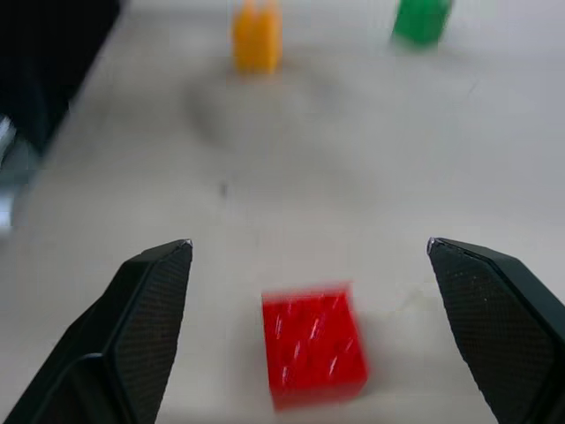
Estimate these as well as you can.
How far off is the surface at [63, 128] from whoever took this picture (cm)? -> 22.6 cm or so.
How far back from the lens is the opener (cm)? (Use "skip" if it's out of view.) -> skip
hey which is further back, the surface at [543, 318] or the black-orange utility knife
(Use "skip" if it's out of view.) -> skip
Where in the image do you see a red cube, and how far from the camera (in cm)? (Use "skip" if it's out of view.) -> [314, 343], 10.8 cm
Work out how far the surface at [315, 391] is from the camera's viewpoint. (in cm) -> The camera is 10.4 cm from the surface at [315, 391].
